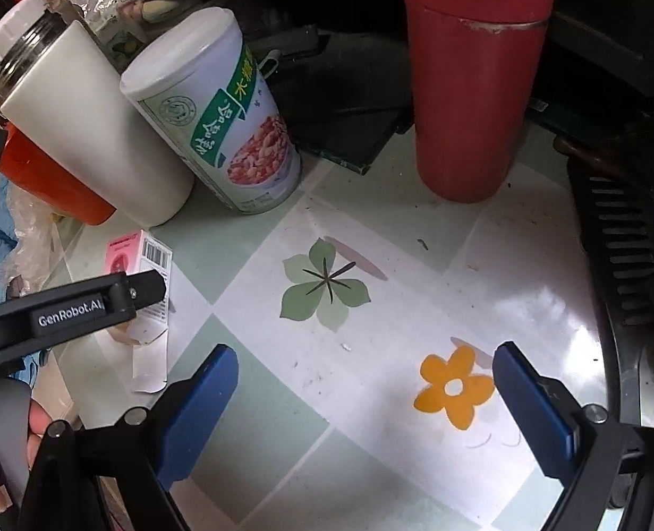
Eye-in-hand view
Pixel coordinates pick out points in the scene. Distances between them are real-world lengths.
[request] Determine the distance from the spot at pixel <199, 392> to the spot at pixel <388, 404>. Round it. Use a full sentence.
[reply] Taking depth into account, the spot at pixel <199, 392> and the spot at pixel <388, 404> are 10 centimetres apart.
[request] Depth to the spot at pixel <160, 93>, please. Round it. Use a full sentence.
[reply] Seen from the camera, the spot at pixel <160, 93> lies at a depth of 11 centimetres.
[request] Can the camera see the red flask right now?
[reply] yes
